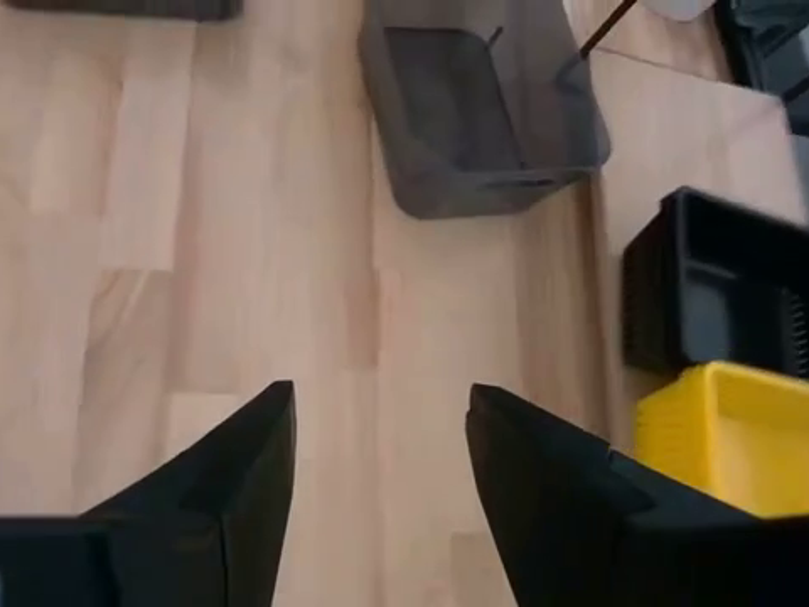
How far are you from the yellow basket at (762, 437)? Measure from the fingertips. Around 37.6 cm.
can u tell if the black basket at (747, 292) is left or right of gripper Right.
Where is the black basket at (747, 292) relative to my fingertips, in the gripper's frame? Right: 29.3 cm, then down: 7.6 cm, then forward: 28.5 cm.
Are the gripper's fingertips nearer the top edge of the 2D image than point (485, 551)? Yes.
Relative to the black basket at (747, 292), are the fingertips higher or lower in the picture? Lower.
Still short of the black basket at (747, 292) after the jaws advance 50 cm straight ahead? No.
